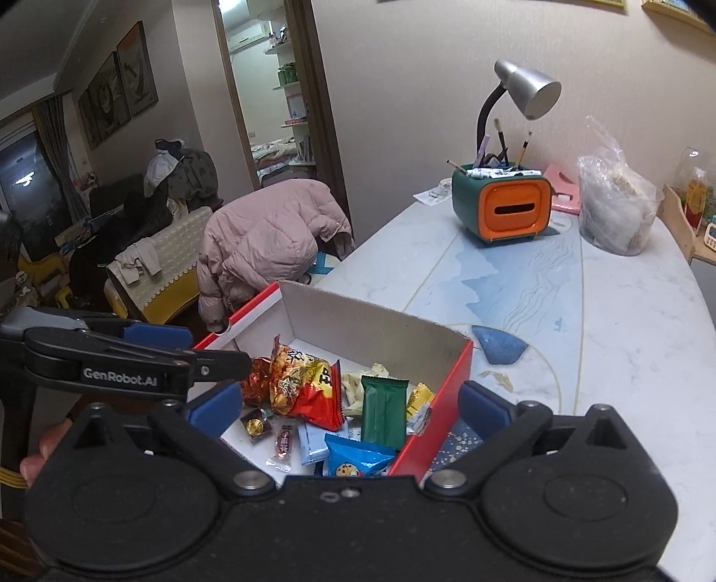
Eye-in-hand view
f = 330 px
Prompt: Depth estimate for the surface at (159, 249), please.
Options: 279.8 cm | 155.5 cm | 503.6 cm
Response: 155.5 cm

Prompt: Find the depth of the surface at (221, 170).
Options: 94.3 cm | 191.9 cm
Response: 191.9 cm

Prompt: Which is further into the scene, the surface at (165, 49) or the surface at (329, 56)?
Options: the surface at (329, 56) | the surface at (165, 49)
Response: the surface at (165, 49)

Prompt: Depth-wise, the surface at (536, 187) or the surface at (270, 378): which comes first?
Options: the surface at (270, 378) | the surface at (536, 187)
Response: the surface at (270, 378)

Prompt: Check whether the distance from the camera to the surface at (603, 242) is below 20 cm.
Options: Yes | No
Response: No

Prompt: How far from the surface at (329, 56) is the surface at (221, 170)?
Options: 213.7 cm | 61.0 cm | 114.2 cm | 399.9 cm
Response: 114.2 cm

